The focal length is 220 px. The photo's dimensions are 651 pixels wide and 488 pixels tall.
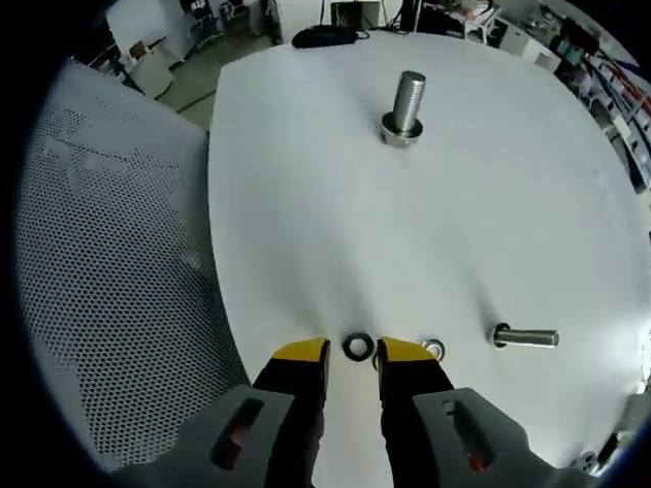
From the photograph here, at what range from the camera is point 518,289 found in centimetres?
11.8

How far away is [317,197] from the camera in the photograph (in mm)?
157

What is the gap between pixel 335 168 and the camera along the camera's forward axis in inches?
6.43

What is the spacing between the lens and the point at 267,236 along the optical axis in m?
0.152

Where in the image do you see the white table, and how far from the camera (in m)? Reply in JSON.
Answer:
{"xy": [306, 201], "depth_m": 0.157}

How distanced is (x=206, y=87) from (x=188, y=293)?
7.947ft

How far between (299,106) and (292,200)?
11.6 cm

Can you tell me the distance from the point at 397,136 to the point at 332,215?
84mm

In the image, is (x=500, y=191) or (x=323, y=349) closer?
(x=323, y=349)

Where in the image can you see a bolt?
(525, 336)

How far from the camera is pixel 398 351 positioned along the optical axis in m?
0.089

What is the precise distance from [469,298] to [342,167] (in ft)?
0.447

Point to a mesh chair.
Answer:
[110,274]

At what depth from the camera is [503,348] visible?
0.107 meters

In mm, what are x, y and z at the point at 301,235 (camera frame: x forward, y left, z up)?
(149, 16, 6)

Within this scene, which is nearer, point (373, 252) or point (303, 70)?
point (373, 252)

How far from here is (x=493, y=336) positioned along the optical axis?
108mm

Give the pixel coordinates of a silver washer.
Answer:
[434, 351]

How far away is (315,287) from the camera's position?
0.137 metres

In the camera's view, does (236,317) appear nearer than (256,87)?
Yes

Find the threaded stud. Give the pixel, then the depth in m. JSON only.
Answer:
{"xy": [407, 102], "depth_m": 0.125}

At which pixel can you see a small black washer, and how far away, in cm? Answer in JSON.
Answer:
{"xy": [357, 347], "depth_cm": 12.3}

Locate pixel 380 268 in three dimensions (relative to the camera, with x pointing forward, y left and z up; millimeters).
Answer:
(136, -35, -16)
